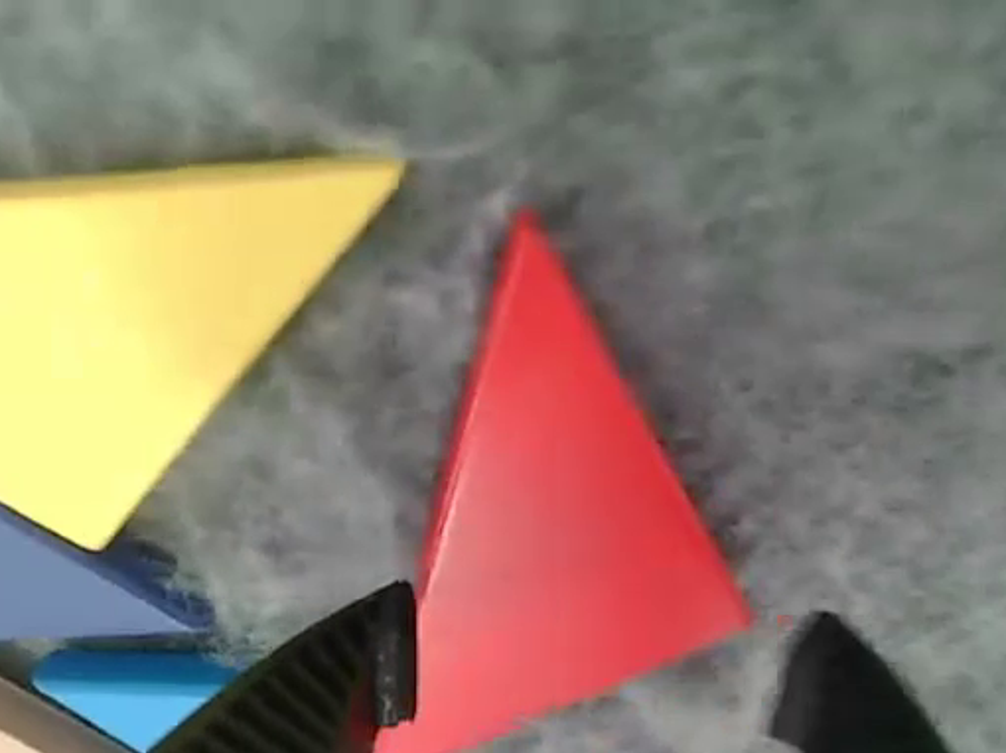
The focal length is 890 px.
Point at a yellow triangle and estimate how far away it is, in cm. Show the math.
Pixel: (38, 336)
Opposite edges: (108, 178), (132, 507)
Apparent size = sqrt((132 - 108)**2 + (507 - 178)**2) = 330 px
Actual size ~ 4.7 cm
Depth = focal length * actual size / apparent size = 890 * 4.7 / 330 = 12.7 cm
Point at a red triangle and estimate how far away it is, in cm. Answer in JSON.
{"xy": [573, 570], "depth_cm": 14.0}
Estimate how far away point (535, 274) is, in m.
0.117
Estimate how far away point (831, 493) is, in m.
0.137
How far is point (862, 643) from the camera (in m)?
0.116
